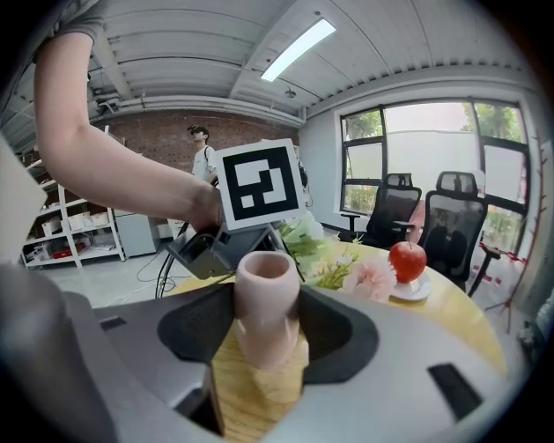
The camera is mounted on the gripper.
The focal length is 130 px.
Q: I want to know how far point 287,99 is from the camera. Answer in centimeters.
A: 229.3 centimeters
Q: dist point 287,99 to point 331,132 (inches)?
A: 47.4 inches
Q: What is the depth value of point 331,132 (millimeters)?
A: 2458 millimeters
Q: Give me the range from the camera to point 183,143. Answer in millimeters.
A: 1893 millimeters
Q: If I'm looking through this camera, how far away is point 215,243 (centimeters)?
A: 10.6 centimeters
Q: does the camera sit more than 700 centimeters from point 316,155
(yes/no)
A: No
